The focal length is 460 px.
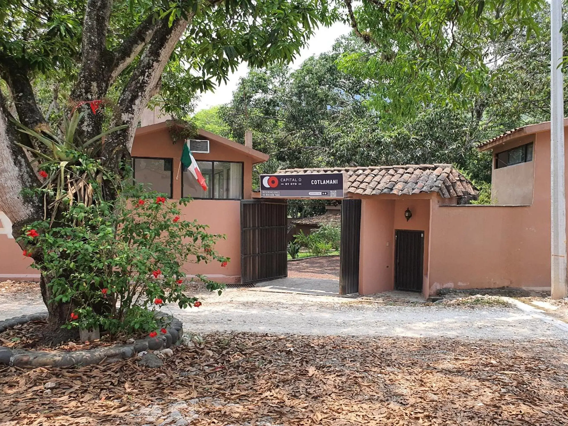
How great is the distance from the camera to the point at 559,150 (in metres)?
9.90

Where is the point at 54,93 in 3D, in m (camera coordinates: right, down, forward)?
(-7.48, -3.91, 15.15)

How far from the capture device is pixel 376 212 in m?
12.6

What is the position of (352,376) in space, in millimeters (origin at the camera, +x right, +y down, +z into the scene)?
(688, 1656, 4637)

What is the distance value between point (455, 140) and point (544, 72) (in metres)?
4.30

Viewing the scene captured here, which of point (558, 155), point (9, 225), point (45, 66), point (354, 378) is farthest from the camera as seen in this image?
point (9, 225)

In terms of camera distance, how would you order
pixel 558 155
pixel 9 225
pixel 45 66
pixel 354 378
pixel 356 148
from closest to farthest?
pixel 354 378
pixel 45 66
pixel 558 155
pixel 9 225
pixel 356 148

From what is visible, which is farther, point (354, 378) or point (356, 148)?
point (356, 148)

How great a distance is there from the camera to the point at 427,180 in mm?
11399

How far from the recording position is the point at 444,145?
2067 cm

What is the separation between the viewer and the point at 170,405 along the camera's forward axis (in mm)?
3887

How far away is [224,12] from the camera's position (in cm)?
772

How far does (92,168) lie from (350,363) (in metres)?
3.56

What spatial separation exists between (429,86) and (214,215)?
7.46 m

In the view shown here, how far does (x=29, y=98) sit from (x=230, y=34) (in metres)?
3.24

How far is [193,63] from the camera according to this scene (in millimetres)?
9676

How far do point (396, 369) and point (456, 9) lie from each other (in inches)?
182

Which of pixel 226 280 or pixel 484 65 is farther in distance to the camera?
pixel 226 280

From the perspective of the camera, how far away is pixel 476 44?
10609mm

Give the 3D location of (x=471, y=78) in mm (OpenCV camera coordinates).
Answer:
(3048, -2183, 7411)

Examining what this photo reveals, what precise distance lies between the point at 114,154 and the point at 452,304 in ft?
25.7

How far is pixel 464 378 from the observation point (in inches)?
183

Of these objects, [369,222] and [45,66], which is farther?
[369,222]
